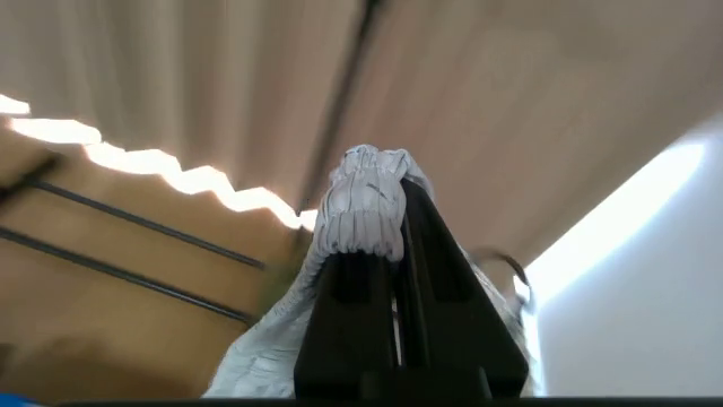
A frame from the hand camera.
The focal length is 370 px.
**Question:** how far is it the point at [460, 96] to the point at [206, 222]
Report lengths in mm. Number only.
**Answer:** 728

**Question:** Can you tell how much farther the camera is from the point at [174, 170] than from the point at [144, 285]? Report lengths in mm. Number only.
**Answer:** 213

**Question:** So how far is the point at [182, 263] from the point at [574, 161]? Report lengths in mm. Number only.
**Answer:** 1015

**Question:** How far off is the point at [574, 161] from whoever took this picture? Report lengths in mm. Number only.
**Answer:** 948

